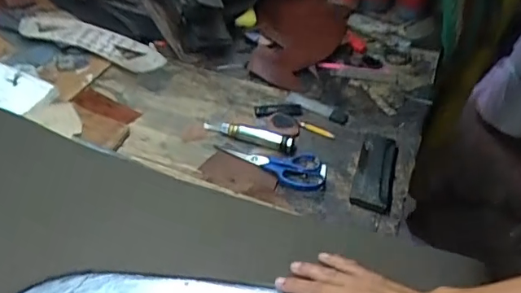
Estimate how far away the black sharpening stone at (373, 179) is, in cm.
70.9
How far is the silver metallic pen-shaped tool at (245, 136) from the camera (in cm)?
74.4
